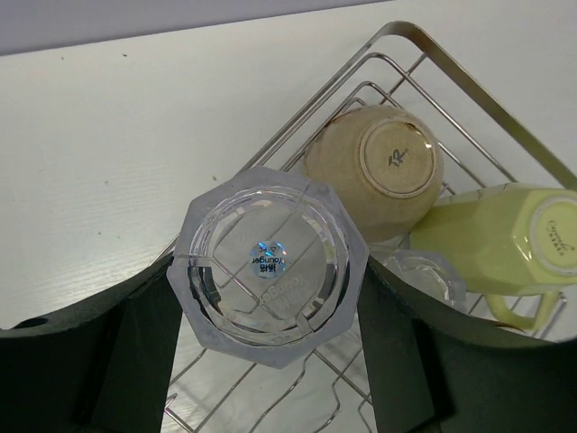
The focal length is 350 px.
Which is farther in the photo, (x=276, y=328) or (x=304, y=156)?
(x=304, y=156)

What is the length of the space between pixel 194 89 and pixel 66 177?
0.13 metres

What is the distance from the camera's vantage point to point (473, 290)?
0.26 meters

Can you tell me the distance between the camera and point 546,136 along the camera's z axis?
37.7 centimetres

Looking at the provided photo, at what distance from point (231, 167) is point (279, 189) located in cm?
20.5

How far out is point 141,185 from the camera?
306mm

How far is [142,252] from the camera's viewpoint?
0.30 metres

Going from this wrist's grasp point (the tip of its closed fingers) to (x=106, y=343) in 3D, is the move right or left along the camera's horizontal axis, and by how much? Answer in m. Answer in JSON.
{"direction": "left", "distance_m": 0.035}

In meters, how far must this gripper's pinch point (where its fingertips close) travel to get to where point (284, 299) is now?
0.03

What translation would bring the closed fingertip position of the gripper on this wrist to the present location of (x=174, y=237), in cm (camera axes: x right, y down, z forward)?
(-9.1, -0.1, 15.5)

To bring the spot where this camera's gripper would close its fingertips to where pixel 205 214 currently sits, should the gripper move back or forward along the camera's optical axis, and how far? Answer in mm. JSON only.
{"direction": "back", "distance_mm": 25}

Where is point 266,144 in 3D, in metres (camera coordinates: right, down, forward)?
(-0.019, -0.067, 0.322)

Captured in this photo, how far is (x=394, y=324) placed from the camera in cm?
9.7

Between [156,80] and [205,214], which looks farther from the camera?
[156,80]

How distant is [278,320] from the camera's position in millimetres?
121

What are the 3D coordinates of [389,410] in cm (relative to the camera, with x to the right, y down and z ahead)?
(2.9, 5.6, 10.1)

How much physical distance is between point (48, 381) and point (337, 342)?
281mm

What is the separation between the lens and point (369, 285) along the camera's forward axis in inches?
4.94

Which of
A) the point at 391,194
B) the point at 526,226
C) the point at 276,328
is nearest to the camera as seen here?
the point at 276,328

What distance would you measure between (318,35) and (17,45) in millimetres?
267

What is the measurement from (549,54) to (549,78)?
0.094 ft

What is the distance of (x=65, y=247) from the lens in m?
0.29

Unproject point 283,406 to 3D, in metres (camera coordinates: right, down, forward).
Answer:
(-0.003, 0.162, 0.302)

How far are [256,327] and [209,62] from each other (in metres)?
0.28

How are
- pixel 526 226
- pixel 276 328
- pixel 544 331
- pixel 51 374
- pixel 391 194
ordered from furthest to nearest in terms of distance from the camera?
1. pixel 544 331
2. pixel 391 194
3. pixel 526 226
4. pixel 276 328
5. pixel 51 374

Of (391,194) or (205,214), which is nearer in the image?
(205,214)

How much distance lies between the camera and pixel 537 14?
0.39 metres
